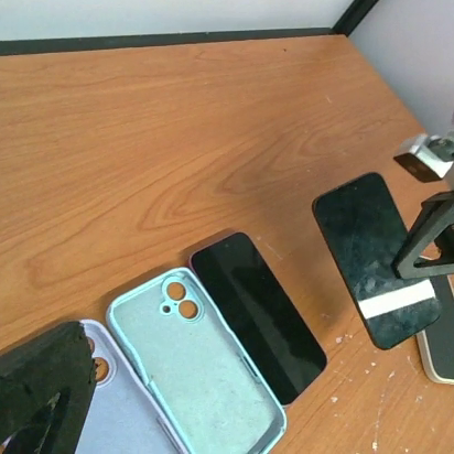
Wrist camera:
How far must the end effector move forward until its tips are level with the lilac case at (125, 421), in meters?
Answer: The lilac case at (125, 421): 0.113 m.
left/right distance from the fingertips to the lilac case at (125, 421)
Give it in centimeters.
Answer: 10.8 cm to the left.
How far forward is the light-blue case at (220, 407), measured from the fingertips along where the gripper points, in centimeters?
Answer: 14.6 cm forward.
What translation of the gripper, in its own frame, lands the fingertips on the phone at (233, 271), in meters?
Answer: The TCP reaches the phone at (233, 271) after a tool-frame translation of 0.054 m to the left, 0.151 m down and 0.241 m forward.
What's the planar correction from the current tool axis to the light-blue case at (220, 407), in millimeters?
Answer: Move 53 mm to the left and 203 mm down.
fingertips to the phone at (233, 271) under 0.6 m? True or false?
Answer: true
